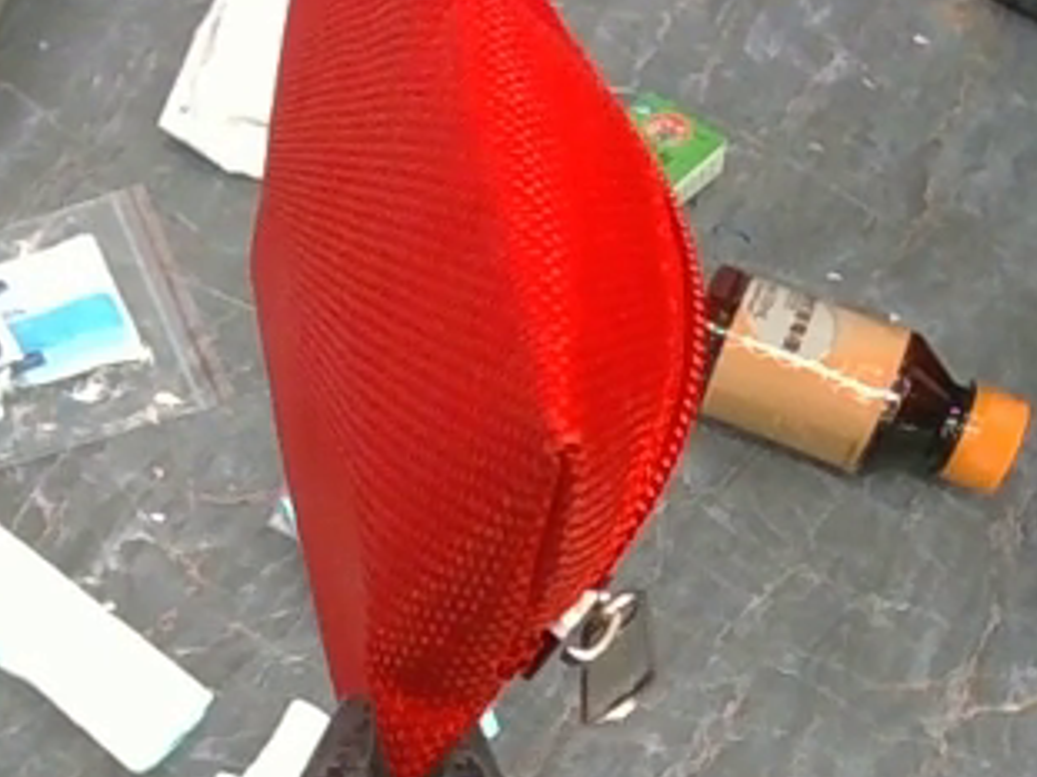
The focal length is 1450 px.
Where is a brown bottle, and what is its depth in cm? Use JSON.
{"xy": [831, 381], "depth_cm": 40.7}
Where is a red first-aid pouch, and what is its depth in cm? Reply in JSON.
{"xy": [478, 265], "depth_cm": 10.7}
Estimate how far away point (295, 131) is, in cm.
14.7
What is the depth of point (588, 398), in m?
0.10
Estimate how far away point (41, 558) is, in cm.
42.0
